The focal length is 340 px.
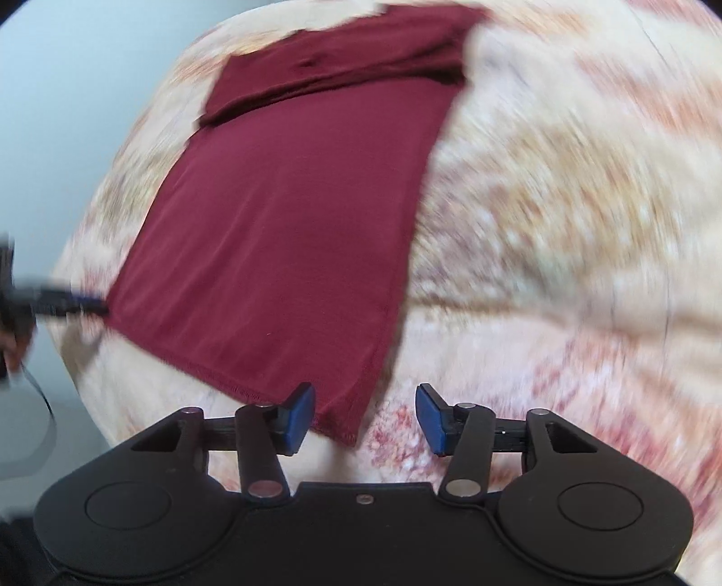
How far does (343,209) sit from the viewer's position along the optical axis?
265 millimetres

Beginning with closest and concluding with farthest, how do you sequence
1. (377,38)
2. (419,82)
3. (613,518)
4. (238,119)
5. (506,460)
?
(613,518) < (506,460) < (419,82) < (377,38) < (238,119)

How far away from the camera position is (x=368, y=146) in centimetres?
27.8

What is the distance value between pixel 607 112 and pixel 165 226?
20.26 inches

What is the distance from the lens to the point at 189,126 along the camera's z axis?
46.3cm

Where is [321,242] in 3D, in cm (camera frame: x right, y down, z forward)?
(-3.6, -5.4, 26.3)

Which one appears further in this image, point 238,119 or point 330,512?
point 238,119

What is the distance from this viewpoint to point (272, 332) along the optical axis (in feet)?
0.823

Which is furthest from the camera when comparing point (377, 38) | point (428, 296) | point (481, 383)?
point (377, 38)

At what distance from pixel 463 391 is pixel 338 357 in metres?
0.085

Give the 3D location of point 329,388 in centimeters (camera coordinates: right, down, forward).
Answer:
(-2.4, 5.2, 21.8)

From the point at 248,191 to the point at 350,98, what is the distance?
0.499 feet

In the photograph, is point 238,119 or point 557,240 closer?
point 557,240

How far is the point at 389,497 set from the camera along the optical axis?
5.5 cm

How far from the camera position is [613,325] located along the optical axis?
0.171m

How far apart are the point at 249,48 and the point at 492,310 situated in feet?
2.177

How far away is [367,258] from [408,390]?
97 millimetres

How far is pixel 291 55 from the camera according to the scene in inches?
16.04

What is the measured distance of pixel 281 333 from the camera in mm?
248

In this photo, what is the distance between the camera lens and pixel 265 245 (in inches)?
11.38

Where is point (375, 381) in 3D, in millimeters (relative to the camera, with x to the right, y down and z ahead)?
(6, 45, 212)

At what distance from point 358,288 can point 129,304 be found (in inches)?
12.43

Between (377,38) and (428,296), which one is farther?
(377,38)
